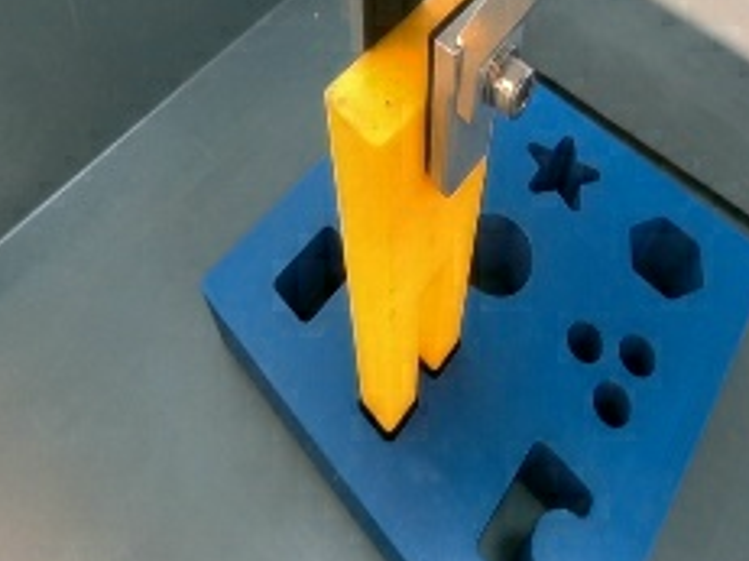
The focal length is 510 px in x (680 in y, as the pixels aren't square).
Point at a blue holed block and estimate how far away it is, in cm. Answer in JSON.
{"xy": [530, 484], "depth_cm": 26.9}
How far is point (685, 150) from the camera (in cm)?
36.7
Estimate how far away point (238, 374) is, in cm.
30.4
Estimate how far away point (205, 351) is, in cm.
31.0
